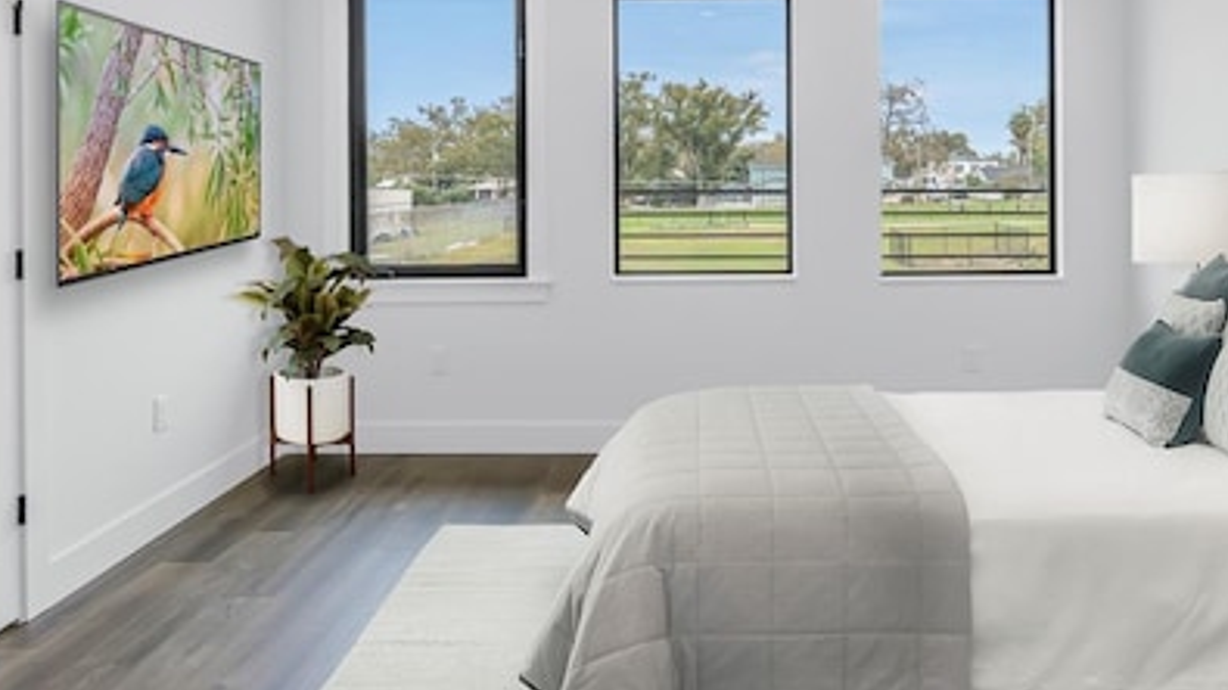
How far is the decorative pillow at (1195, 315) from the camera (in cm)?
318.8
